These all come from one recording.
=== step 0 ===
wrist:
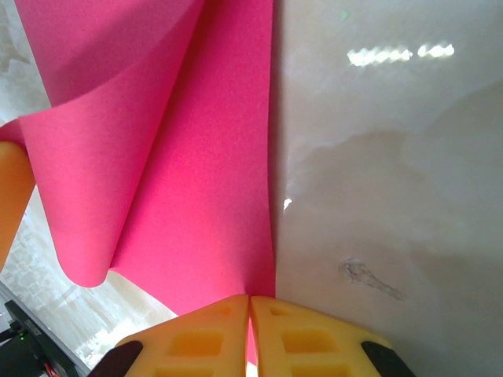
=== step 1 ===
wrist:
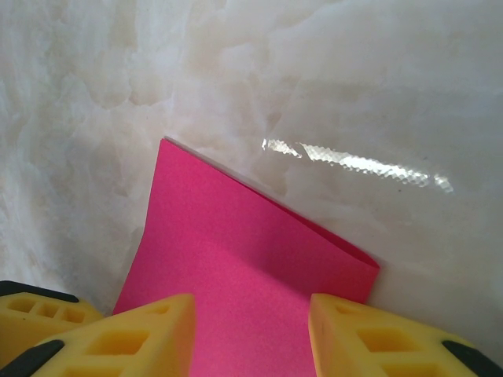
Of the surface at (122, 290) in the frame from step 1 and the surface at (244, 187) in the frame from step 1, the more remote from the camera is the surface at (122, 290) in the frame from step 1.
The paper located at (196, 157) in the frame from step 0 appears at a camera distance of 78 millimeters.
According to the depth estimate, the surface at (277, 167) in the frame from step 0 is 66 millimeters from the camera.
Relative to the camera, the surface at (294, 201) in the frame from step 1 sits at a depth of 95 millimeters.
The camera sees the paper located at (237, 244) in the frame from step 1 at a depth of 109 millimeters.
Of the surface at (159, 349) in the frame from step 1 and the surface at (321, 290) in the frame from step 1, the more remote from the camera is the surface at (321, 290) in the frame from step 1.
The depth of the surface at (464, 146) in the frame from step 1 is 68 millimeters.
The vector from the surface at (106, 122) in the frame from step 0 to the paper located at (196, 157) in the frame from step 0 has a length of 24 millimeters.
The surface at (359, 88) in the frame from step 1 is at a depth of 79 millimeters.
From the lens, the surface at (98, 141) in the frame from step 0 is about 80 millimeters away.
